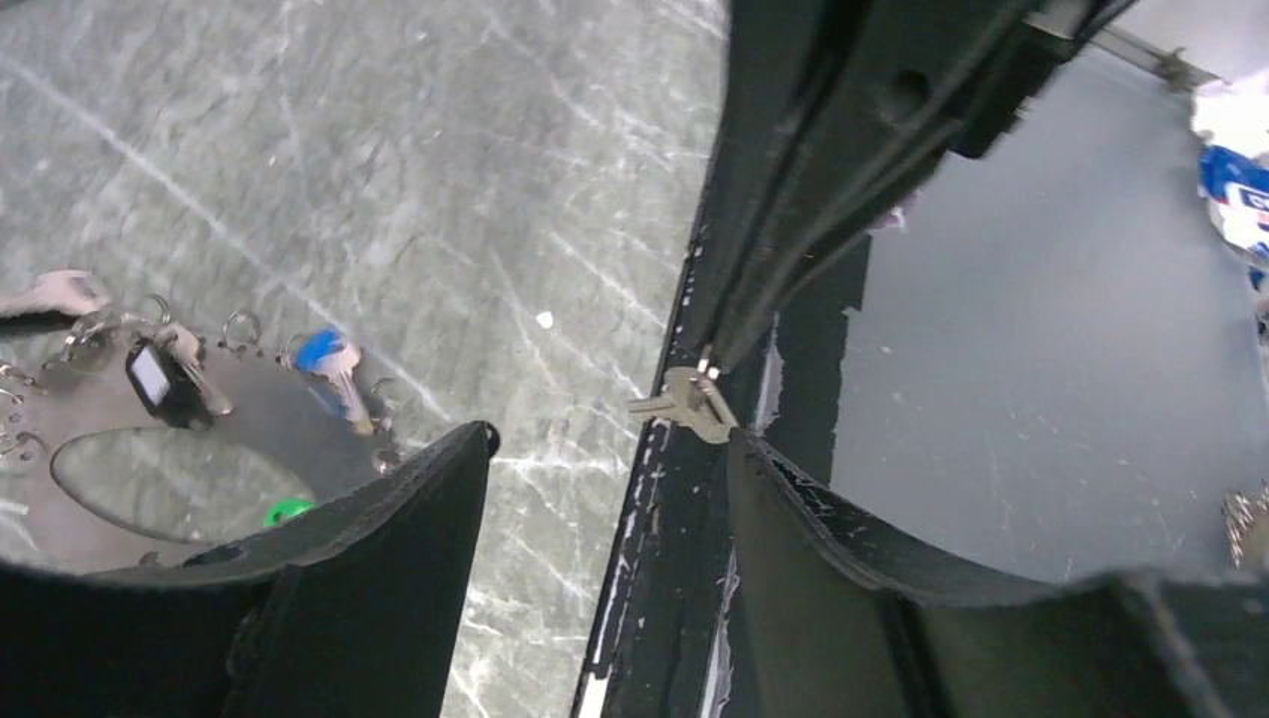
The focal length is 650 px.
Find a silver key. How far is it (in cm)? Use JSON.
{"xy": [178, 340], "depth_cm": 32.4}
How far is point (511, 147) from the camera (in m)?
0.42
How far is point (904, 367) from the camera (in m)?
0.43
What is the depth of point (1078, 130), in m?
0.58
